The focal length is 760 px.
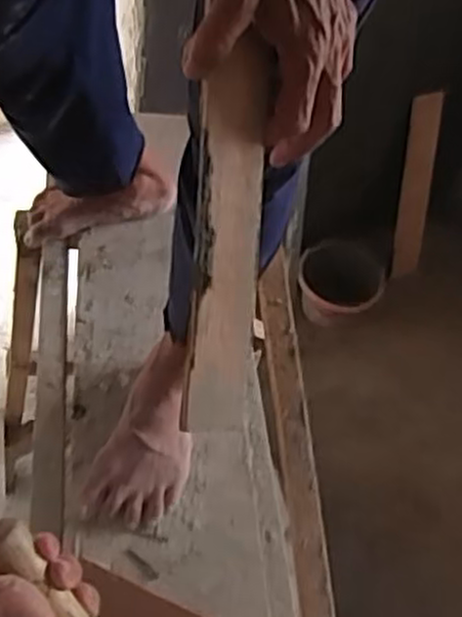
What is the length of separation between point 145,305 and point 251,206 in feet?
1.79

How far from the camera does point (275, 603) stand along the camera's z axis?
79.9 centimetres

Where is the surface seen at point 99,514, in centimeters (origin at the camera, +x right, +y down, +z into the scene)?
(-14.3, 22.0, 82.1)

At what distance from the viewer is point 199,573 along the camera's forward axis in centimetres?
80.4

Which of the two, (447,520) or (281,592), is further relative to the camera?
(447,520)

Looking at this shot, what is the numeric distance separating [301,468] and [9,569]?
0.70 metres

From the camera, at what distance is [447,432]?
2.16 meters

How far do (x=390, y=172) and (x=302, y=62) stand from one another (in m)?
1.79

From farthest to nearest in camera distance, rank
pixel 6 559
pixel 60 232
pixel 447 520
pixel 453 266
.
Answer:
pixel 453 266
pixel 447 520
pixel 60 232
pixel 6 559

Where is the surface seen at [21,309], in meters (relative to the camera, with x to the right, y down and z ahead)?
(-0.338, 0.000, 1.197)

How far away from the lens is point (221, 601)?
79.0 centimetres

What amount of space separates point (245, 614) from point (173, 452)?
0.588 feet

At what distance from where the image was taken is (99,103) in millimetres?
809

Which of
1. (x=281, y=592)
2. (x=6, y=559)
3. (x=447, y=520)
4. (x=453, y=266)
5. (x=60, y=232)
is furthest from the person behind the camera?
(x=453, y=266)

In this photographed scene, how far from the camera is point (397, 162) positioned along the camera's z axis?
2.19 metres

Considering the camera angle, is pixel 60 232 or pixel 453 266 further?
pixel 453 266

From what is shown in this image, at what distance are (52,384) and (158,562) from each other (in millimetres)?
253

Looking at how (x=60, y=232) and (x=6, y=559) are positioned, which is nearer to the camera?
(x=6, y=559)

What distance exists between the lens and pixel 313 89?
1.543 ft

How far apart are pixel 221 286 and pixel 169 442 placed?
41.7 cm

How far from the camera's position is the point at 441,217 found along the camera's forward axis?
2.39 m

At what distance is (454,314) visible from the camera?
2.33 metres

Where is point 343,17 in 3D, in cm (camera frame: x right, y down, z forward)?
(7.0, -18.4, 48.1)
